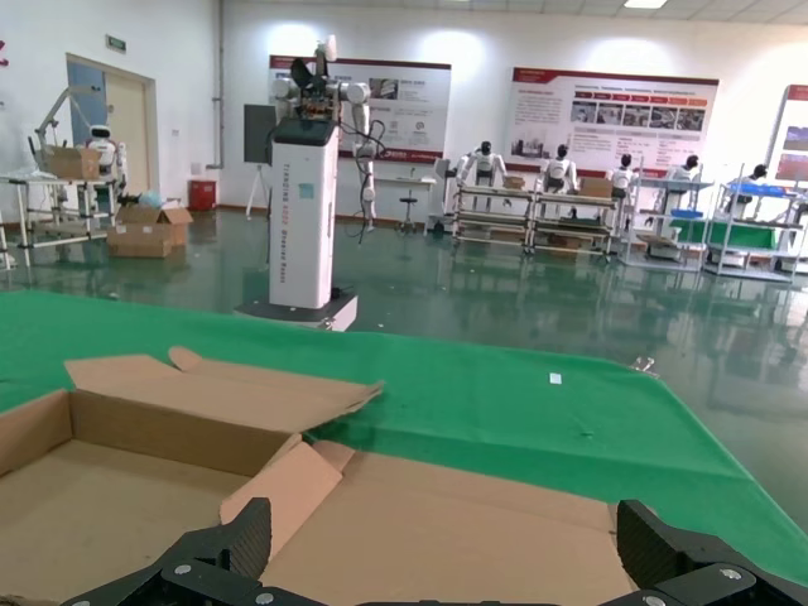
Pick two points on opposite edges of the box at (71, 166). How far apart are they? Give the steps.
True size: about 27.7 cm
Endpoints: (70, 178), (73, 147)
Size in pixels = sqrt((73 - 70)^2 + (178 - 147)^2) = 31 px
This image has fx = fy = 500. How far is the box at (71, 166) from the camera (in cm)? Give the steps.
Distance from the camera = focal length * true size / size in pixels = 500 * 27.7 / 31 = 446.8 cm
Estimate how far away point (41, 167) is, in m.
4.669
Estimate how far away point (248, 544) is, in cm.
12.8
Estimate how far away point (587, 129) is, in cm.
623.7
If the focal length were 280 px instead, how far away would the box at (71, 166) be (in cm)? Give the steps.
Distance from the camera = focal length * true size / size in pixels = 280 * 27.7 / 31 = 250.2 cm
